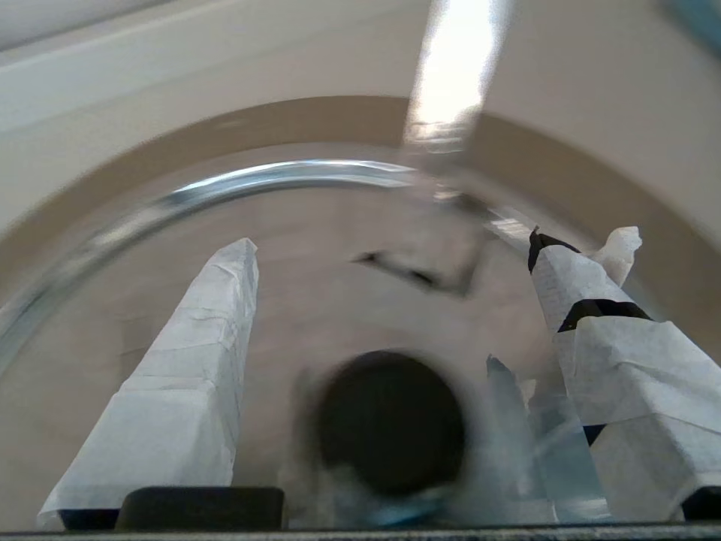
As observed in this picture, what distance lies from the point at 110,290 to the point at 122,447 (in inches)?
5.54

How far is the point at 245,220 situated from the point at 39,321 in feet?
0.288

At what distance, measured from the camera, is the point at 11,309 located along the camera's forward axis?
182mm

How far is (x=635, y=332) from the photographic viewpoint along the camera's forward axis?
8.7 cm

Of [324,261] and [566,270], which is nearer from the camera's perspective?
[566,270]

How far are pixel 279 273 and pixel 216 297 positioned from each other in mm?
88

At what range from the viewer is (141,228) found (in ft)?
0.656

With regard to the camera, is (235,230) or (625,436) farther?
(235,230)

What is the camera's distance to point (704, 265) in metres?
0.167

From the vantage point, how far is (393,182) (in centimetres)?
20.2

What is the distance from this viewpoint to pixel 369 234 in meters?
0.196

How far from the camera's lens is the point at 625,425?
7.8cm

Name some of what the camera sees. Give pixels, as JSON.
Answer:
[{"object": "ladle handle", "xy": [453, 72]}, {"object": "lid", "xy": [294, 300]}]

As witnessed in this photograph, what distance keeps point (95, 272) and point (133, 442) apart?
0.149 meters

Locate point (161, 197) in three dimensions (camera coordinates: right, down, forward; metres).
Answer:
(-0.083, -0.030, 0.202)

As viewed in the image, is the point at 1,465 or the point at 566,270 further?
the point at 1,465

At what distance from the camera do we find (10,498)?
0.154m

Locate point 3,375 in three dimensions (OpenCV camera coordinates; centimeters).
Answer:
(-13.2, 3.9, 17.6)
